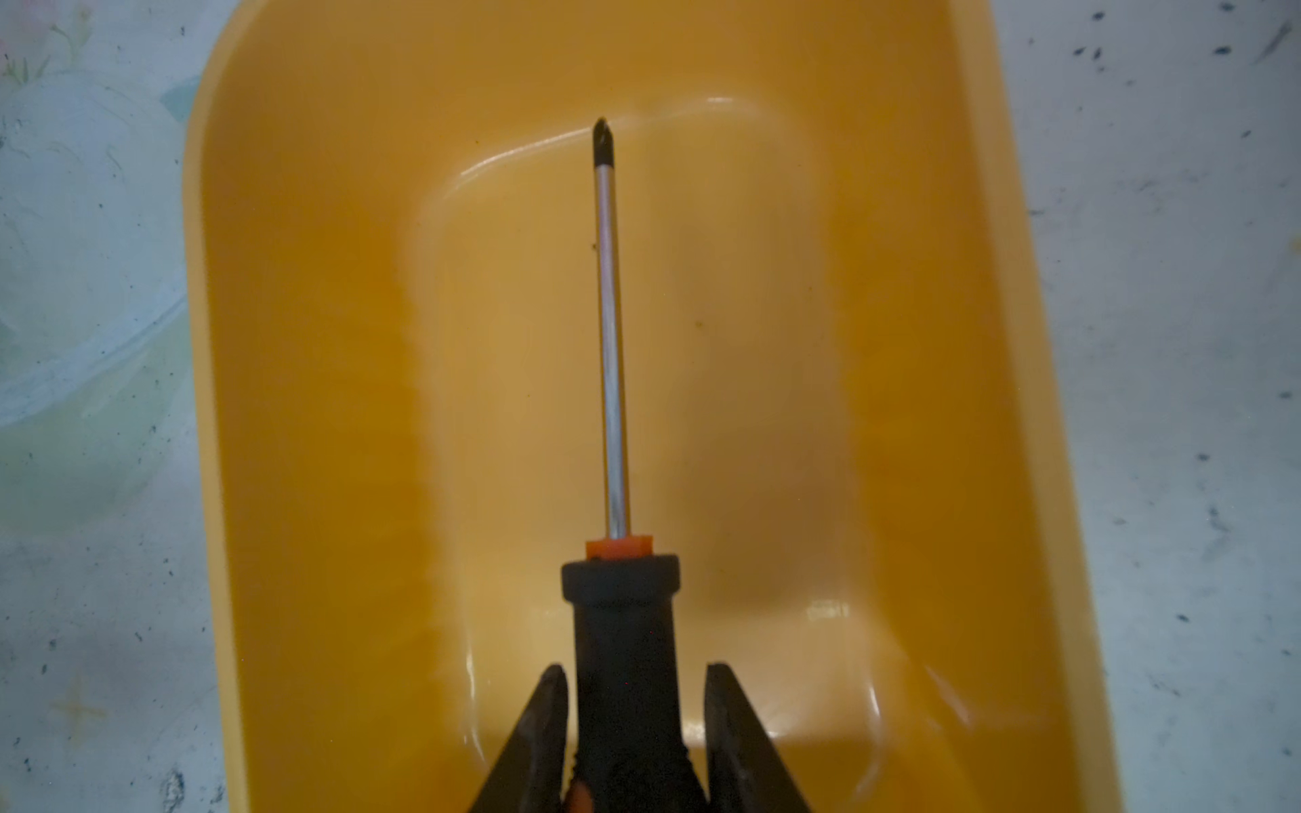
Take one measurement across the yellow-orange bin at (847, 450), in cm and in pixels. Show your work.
Actual size ≈ 17.0 cm
Edges: (198, 406), (1057, 406)
Apparent size = 1057 - 198 = 859 px
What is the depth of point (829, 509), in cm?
13.7
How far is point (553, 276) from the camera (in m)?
0.151
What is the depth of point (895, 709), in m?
0.130
